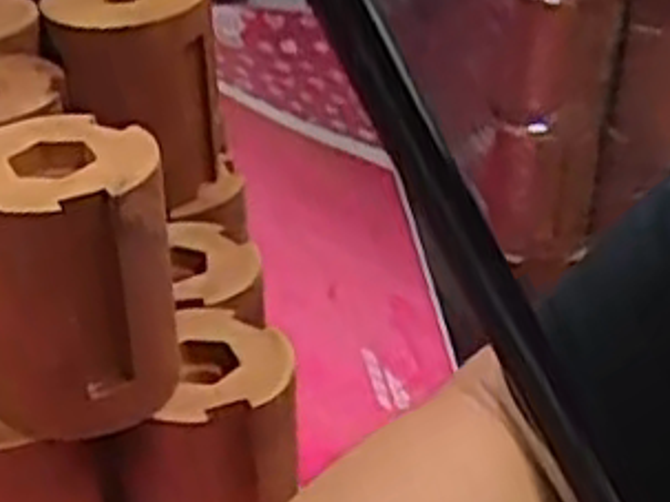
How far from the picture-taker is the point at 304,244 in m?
0.952

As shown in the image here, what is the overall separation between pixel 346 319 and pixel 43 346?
17.13 inches

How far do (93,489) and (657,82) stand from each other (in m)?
0.567

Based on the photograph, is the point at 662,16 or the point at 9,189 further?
the point at 662,16

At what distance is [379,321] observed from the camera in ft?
2.928

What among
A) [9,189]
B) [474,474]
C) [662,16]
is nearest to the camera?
[474,474]

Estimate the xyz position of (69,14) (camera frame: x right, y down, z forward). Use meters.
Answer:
(-0.124, -0.111, 0.591)

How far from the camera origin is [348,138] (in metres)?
1.161

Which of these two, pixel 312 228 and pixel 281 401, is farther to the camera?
pixel 312 228

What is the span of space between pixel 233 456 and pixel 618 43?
0.517 metres

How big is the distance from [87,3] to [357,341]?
1.154 ft

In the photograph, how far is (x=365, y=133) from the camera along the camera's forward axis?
1.180m

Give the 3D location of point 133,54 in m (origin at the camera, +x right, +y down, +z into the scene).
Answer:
(-0.092, -0.090, 0.576)

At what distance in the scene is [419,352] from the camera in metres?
0.891

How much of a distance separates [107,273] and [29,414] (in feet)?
0.231

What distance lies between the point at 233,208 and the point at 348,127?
54.5 cm

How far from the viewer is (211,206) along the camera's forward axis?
64.2 centimetres

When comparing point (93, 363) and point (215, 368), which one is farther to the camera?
point (215, 368)

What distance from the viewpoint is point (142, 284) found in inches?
18.00

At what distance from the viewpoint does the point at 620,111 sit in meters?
0.921

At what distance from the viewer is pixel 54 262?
435 mm

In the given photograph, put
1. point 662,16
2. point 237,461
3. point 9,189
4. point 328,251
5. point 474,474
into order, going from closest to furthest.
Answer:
point 474,474 → point 9,189 → point 237,461 → point 662,16 → point 328,251

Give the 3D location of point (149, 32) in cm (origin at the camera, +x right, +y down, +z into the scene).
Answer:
(-8.5, -10.0, 58.0)
